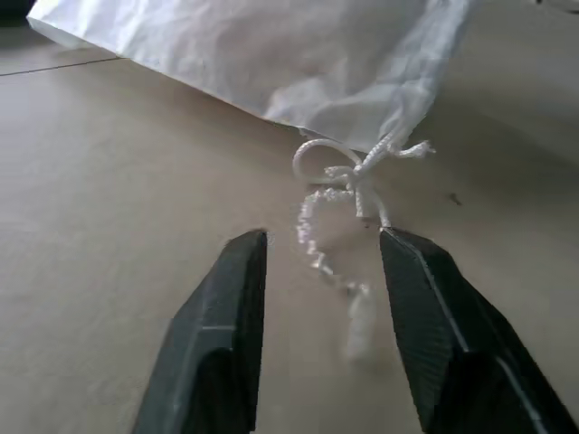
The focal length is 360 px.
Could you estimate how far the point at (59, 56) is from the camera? It's roughly 8.4in from the lens.
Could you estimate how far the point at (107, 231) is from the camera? It's roughly 5.2in from the lens.
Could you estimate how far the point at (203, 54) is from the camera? It's roughly 6.8in from the lens.
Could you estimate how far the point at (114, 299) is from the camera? It's roughly 4.4in from the lens.
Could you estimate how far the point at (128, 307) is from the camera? It's roughly 4.4in from the lens.
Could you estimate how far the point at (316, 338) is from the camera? It's roughly 3.8in from the lens.
